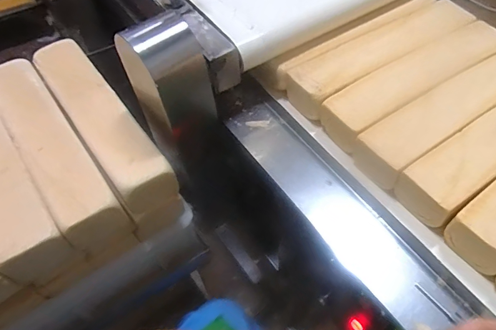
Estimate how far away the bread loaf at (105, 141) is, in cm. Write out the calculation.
Endpoints: (54, 41), (161, 207)
Actual span ~ 31.0 cm
Apparent span = sqrt((161 - 54)**2 + (207 - 41)**2) = 197 px
Focal length ~ 380 px
Distance = focal length * actual span / apparent span = 380 * 31.0 / 197 = 59.8 cm
